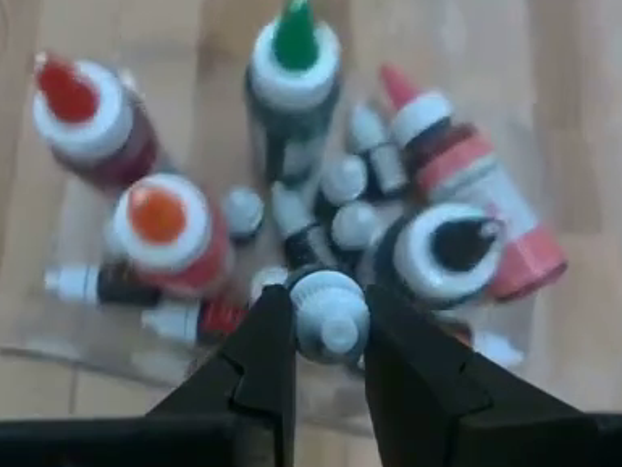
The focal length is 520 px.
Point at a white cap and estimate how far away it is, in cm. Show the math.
Pixel: (327, 298)
Edges: (329, 270), (329, 364)
Apparent size = 364 - 270 = 94 px
True size ≈ 1.8 cm
Depth = focal length · true size / apparent size = 520 · 1.8 / 94 = 10.0 cm
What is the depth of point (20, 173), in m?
0.259
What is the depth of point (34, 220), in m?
0.254
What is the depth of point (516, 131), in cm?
26.9
